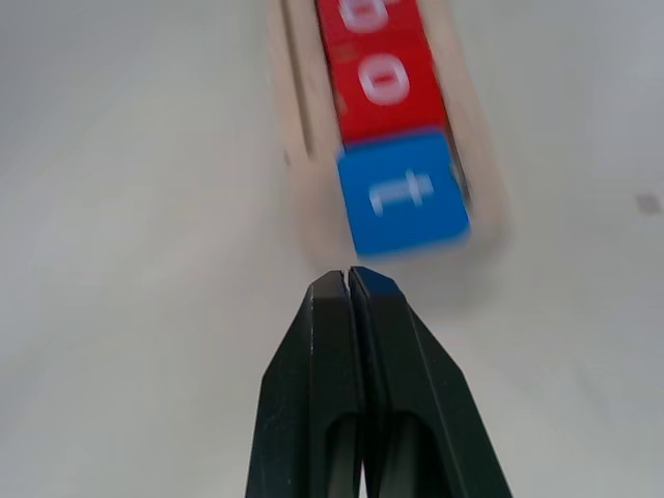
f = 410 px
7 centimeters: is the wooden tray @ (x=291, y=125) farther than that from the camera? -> Yes.
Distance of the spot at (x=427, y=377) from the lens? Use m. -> 0.063 meters.
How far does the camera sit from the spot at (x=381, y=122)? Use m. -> 0.131 meters.
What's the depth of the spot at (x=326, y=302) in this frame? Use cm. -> 7.8 centimeters.
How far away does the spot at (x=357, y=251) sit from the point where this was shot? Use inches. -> 4.6 inches.
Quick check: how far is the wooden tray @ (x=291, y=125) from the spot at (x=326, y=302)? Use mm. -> 83 millimeters.
